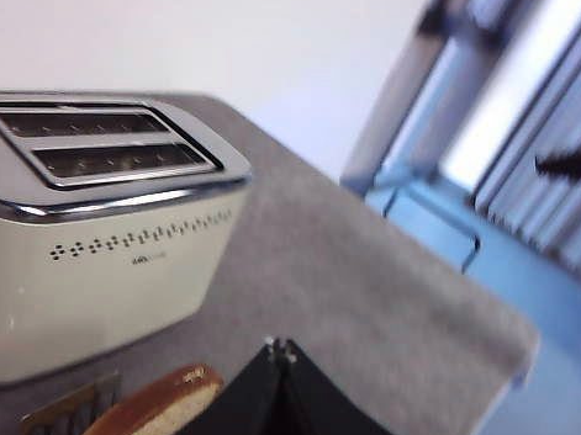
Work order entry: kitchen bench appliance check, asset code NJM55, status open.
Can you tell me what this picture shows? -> A cream toaster with a shiny metal top sits on a grey surface, with a piece of bread in front of it and a blurred room behind.
Is the spot at pixel (365, 325) nearer to the point the photo was taken from than the spot at pixel (1, 394)? -> Nope.
How far is the bread at (151, 412) away from the toaster at (63, 245)? No need to be exact. Tell me briefly. -> Roughly 130 millimeters in a straight line.
Is the toaster at (63, 245) nearer the camera than the point at (63, 412), or is it the reverse? Answer in a sentence. -> The toaster is nearer the lens.
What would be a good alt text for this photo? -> A cream two-slot toaster and a piece of bread on a grey tabletop.
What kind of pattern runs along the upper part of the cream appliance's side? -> Rows of small dark holes
closer one? the spot at pixel (265, 33) / the bread at (151, 412)
Tell me briefly. -> Should be the bread at (151, 412).
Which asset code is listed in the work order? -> NJM55
